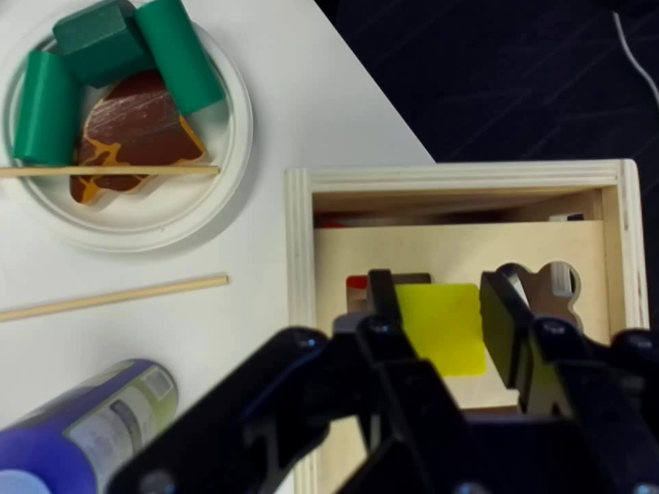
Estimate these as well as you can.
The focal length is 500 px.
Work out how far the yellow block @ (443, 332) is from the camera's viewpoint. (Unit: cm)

The depth is 16.9cm.

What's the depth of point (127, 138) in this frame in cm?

The camera is 30.7cm from point (127, 138).

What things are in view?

A round white dish holding toy pieces, two thin sticks, a blue and white container, an open box with a few items inside, and a black gripper holding a yellow block.

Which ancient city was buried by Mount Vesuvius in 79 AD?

Pompeii was buried by the eruption of Mount Vesuvius in 79 AD.

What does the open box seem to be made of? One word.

Wood

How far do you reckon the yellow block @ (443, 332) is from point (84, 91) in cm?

Estimated: 26.8cm.

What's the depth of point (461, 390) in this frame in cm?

Estimated at 19.8cm.

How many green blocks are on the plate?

Three green blocks.

